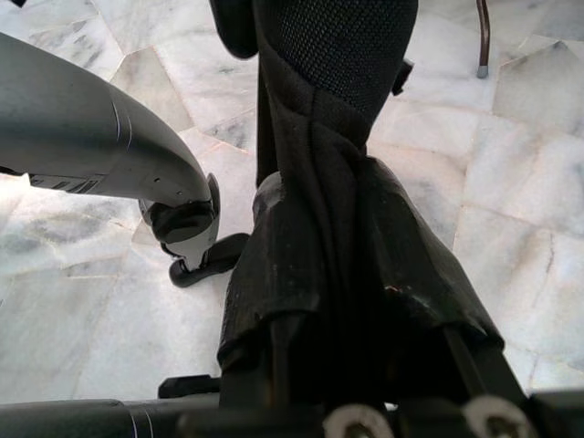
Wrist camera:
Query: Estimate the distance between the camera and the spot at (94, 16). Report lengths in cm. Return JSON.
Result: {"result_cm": 130.5}
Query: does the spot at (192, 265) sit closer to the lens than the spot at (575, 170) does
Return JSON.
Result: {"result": true}
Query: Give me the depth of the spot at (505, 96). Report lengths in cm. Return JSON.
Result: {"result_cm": 97.3}
